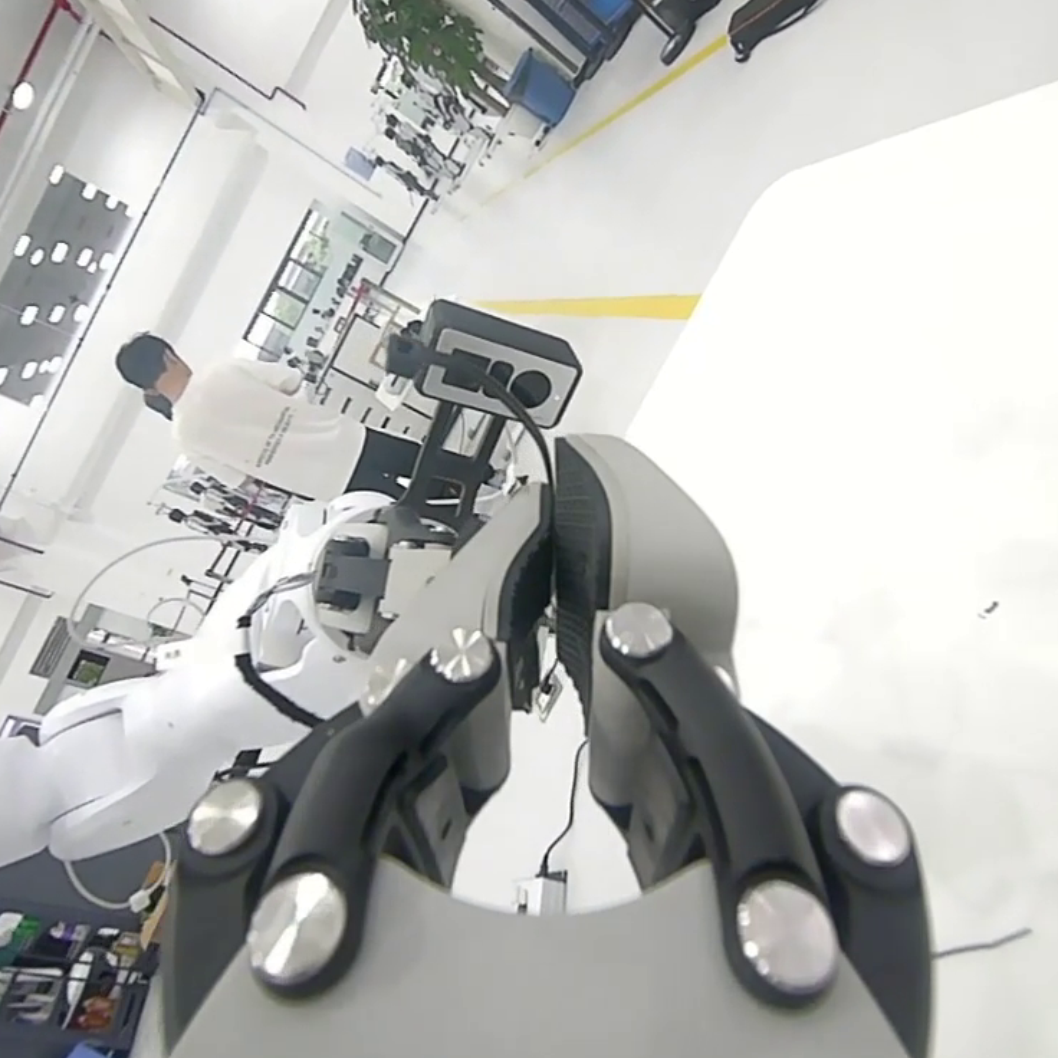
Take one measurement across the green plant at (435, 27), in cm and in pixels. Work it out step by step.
Physical span ≈ 57.9 cm
Endpoints: (411, 71), (449, 3)
Apparent span = √((449 - 411)² + (71 - 3)²) = 78 px
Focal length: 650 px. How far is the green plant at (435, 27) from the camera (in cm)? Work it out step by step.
Depth = focal length × physical span / apparent span = 650 × 57.9 / 78 = 482.5 cm
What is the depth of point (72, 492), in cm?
626.0
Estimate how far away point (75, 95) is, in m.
5.835
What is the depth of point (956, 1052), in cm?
28.0
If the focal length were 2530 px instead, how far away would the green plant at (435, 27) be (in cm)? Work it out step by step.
Depth = focal length × physical span / apparent span = 2530 × 57.9 / 78 = 1878.0 cm
